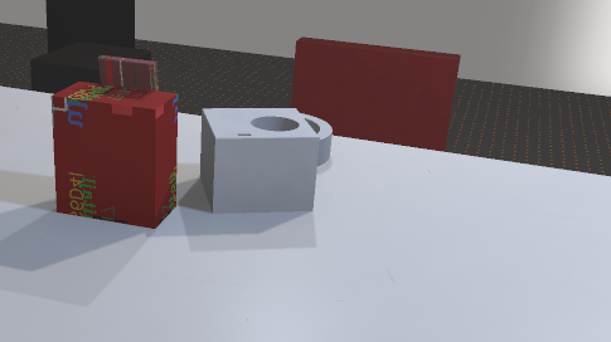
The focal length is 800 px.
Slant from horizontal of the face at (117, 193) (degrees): 90
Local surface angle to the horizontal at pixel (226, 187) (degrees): 90
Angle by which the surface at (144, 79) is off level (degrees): 79
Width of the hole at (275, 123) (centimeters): 4
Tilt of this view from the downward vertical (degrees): 70
